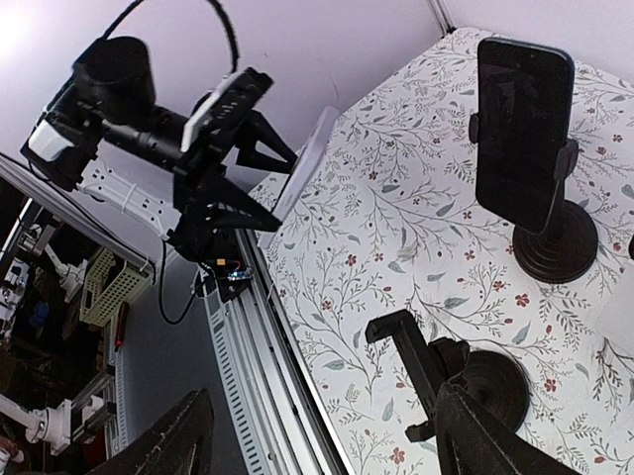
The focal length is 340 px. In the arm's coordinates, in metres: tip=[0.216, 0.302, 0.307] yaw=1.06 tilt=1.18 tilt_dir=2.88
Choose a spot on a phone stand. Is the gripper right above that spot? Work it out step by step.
Phone stand: pixel (556, 256)
Spot straight below the gripper: (410, 424)
Gap right in the image: about 0.146 m
Gap up in the image: about 0.160 m
Image right, in the arm's axes = (cos(yaw), sin(yaw)) = (cos(1.06), sin(1.06)) = (0.489, 0.872)
Image up, in the arm's axes = (-sin(yaw), cos(yaw)) = (-0.872, 0.489)
Move = gap right * image right + gap up * image up = 0.146 * (0.489, 0.872) + 0.160 * (-0.872, 0.489) = (-0.068, 0.206) m
Target = tip + move = (0.216, 0.302) + (-0.068, 0.206) = (0.148, 0.508) m
Distance to move = sqrt((-0.068)^2 + 0.206^2) = 0.217 m
Lined up (within 0.02 m)? 0.217 >= 0.02, so no
